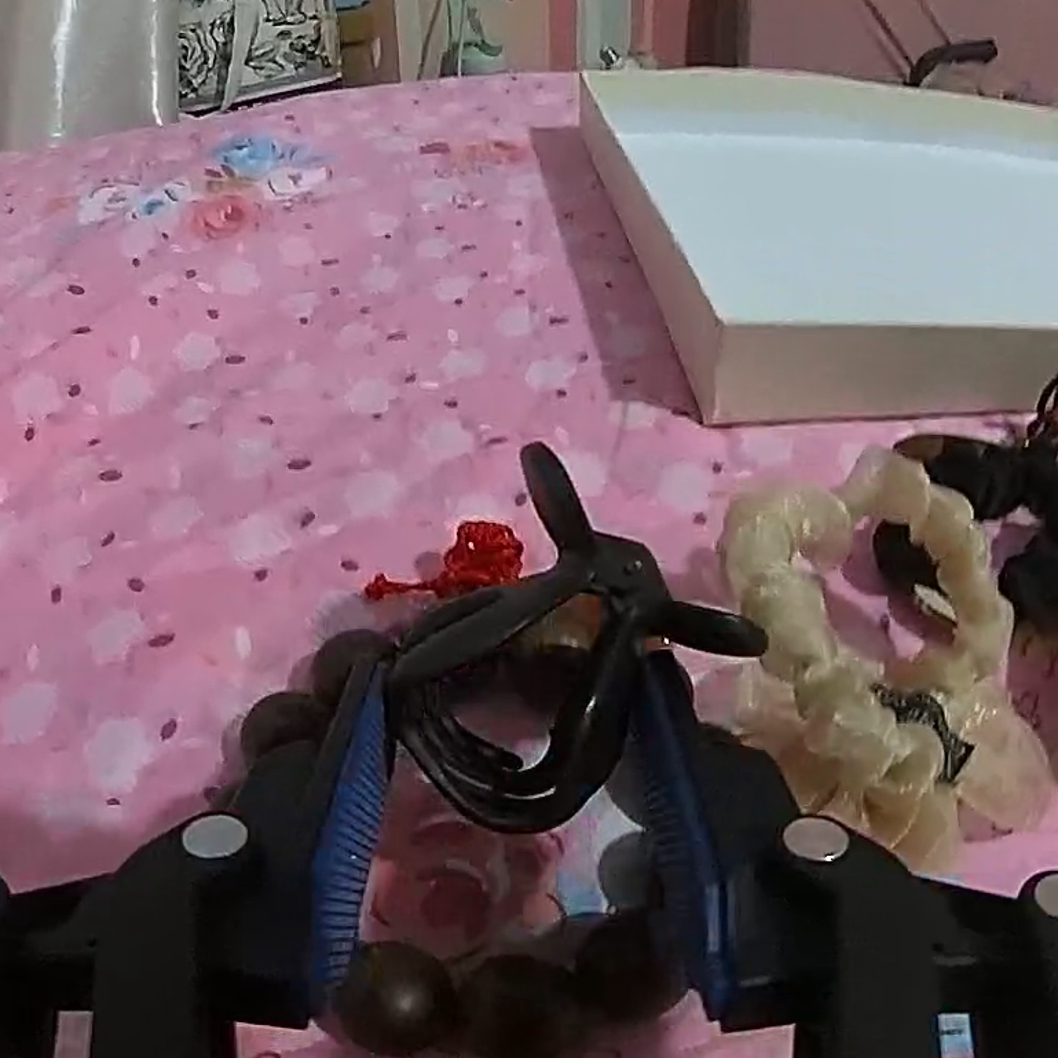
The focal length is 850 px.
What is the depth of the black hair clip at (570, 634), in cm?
12.4
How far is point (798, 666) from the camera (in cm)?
12.5
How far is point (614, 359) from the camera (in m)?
0.253
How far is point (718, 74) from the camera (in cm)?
38.3
